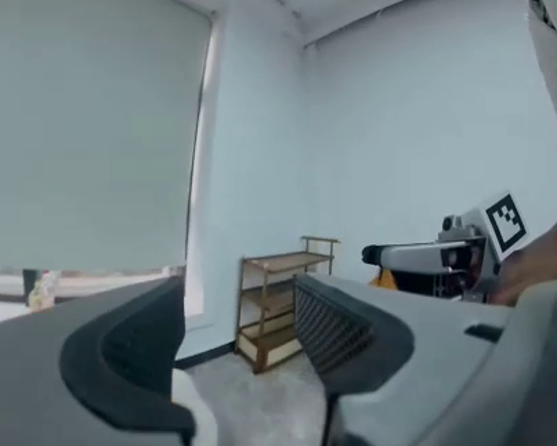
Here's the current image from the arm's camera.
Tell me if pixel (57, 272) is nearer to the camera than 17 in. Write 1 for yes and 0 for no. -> 0
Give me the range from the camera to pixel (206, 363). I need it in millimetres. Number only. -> 1234
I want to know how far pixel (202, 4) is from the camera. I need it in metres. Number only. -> 1.026
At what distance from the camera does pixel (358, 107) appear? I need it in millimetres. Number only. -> 1613
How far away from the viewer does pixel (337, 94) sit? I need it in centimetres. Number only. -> 171.6
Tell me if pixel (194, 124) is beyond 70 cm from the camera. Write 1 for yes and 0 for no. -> 1
